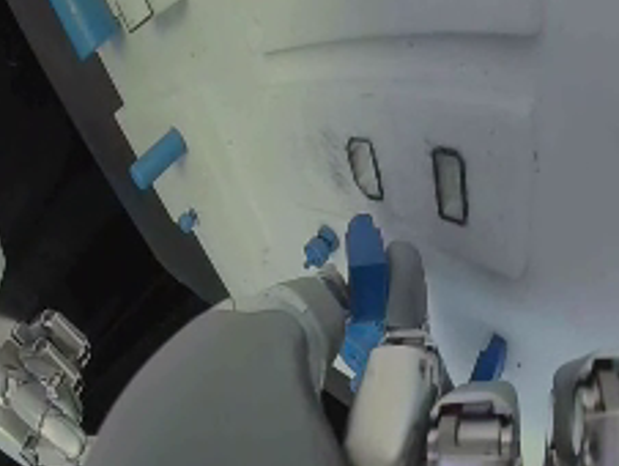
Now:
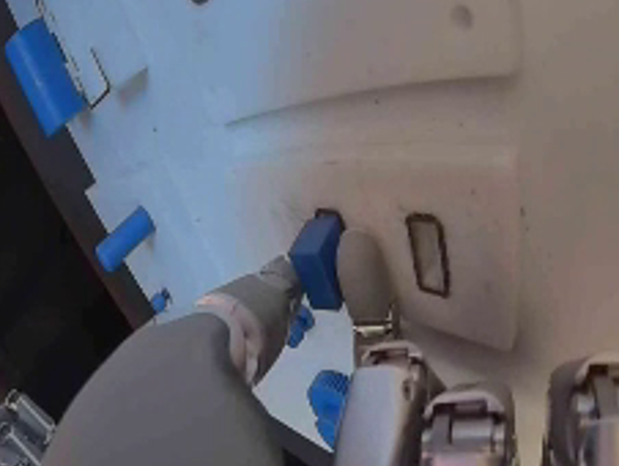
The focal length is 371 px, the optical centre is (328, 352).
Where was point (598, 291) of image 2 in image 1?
[599, 234]
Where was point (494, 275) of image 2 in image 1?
[507, 209]
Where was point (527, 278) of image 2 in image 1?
[537, 215]
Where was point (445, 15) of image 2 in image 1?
out of view
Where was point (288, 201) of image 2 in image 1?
[323, 129]
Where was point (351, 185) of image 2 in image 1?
[383, 117]
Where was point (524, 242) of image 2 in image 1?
[536, 182]
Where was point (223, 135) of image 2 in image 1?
[262, 64]
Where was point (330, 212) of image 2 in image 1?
[362, 140]
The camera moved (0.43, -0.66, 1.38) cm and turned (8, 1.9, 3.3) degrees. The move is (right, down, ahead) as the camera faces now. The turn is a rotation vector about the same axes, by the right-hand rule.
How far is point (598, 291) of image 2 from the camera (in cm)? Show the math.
Same point in image 1: (599, 234)
Lens distortion: too large to triangulate
Depth ≈ 8.2 cm
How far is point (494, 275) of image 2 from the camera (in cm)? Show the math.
Same point in image 1: (507, 209)
Lens distortion: too large to triangulate
Depth ≈ 9.5 cm
